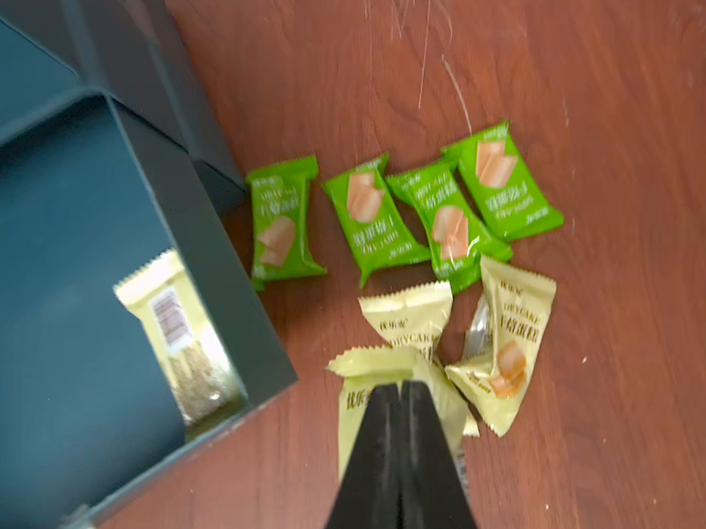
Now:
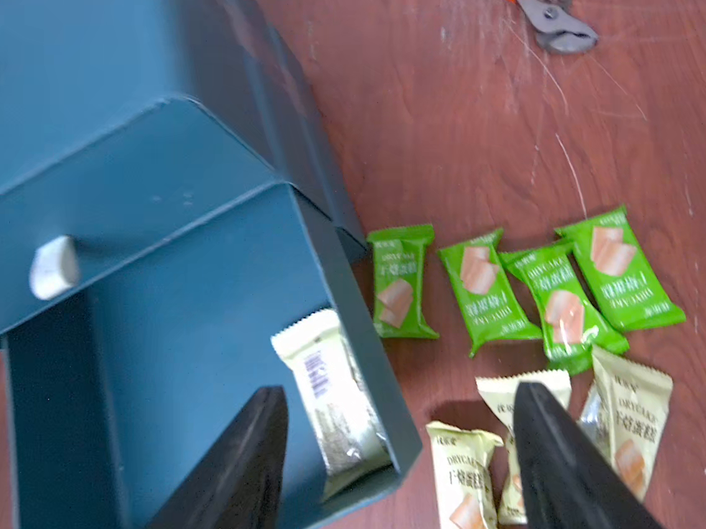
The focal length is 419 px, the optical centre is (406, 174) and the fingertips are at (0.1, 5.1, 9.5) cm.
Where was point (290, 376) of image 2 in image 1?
[138, 325]
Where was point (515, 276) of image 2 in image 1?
[402, 199]
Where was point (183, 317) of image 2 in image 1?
out of view
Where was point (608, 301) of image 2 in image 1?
[492, 213]
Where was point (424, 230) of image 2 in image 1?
[306, 163]
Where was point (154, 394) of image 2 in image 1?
out of view
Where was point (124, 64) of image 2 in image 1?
out of view
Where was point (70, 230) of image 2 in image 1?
out of view
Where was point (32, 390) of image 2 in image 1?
out of view
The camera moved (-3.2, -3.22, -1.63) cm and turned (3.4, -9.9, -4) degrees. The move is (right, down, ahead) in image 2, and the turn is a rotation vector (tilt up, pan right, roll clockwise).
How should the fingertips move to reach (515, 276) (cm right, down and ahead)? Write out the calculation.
In image 1: (402, 199)
Lens distortion: small, but non-square pixels can throw off triangulation
Estimated depth: about 29.2 cm
Right of the camera: about 7.7 cm
Down from the camera: about 6.6 cm
From the fingertips = (right, down, depth) - fingertips = (7.7, 6.6, 29.2) - (0.1, 5.1, 9.5) = (7.6, 1.5, 19.7) cm
Would the fingertips close on that exact spot? no
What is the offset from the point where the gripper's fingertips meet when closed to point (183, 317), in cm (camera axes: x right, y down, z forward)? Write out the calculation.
In image 1: out of view, so can't triangulate
Estimated depth: about 26.5 cm
Right of the camera: about -14.1 cm
Down from the camera: about 8.5 cm
From the fingertips = (right, down, depth) - fingertips = (-14.1, 8.5, 26.5) - (0.1, 5.1, 9.5) = (-14.2, 3.4, 17.0) cm
Would the fingertips close on that exact spot? no
